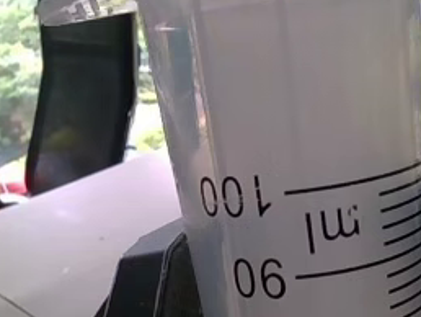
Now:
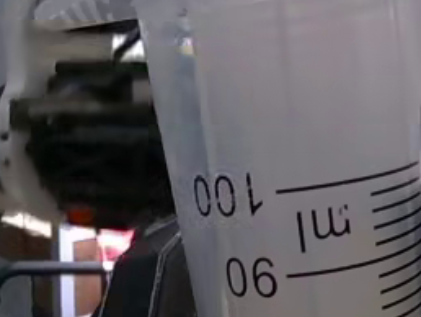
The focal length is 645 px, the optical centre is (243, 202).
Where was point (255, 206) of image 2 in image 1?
moved
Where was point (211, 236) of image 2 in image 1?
moved
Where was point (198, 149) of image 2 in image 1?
moved
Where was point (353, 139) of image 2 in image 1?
moved
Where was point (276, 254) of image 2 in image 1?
moved
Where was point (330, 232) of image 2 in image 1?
moved
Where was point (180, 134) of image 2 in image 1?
moved
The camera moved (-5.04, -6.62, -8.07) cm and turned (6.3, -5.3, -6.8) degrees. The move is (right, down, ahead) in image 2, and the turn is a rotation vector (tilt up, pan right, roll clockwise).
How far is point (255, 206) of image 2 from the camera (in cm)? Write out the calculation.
Same point in image 1: it moved, so can't triangulate
Depth by eye: about 7.6 cm
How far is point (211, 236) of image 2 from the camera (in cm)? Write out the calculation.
Same point in image 1: it moved, so can't triangulate
Depth by eye: about 7.9 cm
